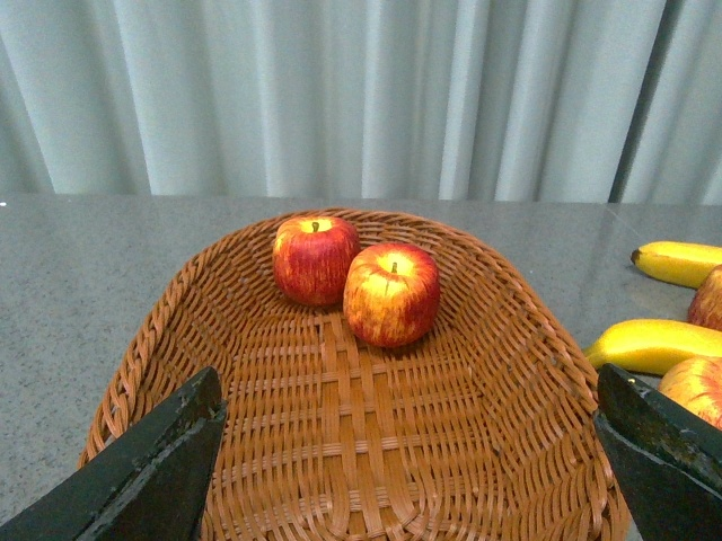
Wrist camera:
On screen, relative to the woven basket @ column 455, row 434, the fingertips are higher.
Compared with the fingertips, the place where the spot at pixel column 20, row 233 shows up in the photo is higher.
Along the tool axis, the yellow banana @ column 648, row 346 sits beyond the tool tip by 16.8 cm.
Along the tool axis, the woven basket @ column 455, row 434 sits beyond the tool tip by 10.4 cm.
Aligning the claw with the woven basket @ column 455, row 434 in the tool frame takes 4.6 cm to the right and 14.1 cm down.
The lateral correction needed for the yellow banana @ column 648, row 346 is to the right.
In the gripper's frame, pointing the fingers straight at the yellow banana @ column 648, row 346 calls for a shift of 19.2 cm to the right and 12.9 cm down.
